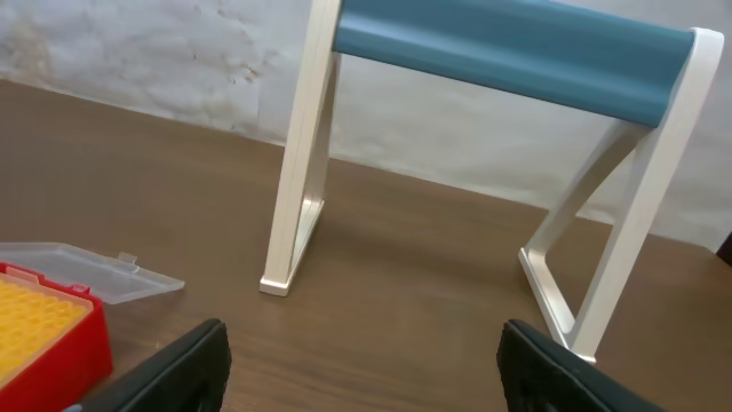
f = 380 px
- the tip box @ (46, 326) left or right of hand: left
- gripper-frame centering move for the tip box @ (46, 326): left by 17.9 cm, down by 7.9 cm
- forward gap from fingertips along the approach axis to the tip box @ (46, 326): 7.8 cm
